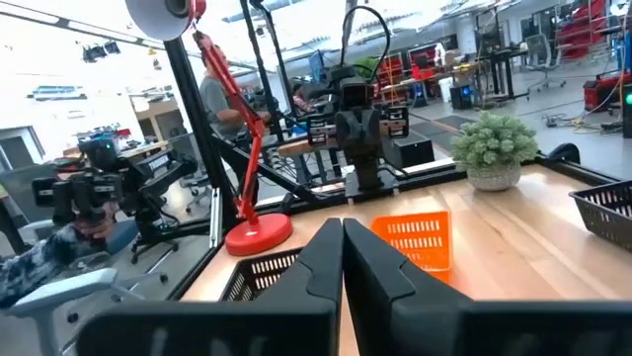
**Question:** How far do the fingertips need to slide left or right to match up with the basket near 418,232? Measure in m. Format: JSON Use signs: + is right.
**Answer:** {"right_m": 0.146}

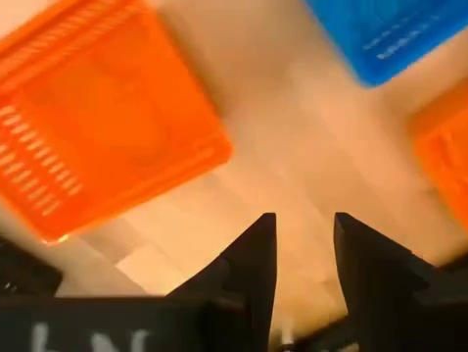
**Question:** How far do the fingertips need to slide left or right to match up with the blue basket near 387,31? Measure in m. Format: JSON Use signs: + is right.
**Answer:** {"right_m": 0.060}

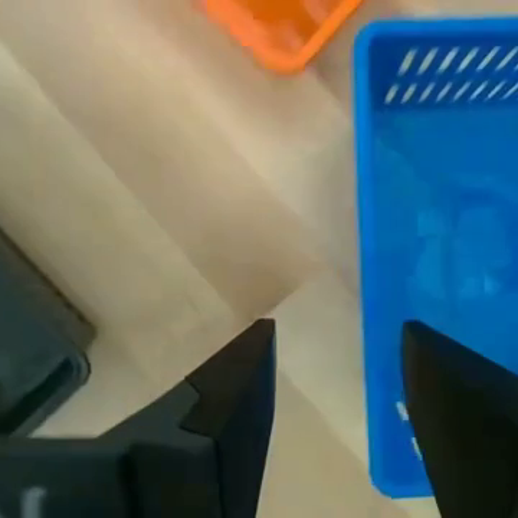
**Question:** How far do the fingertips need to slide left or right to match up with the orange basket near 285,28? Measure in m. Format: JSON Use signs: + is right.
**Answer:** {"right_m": -0.016}

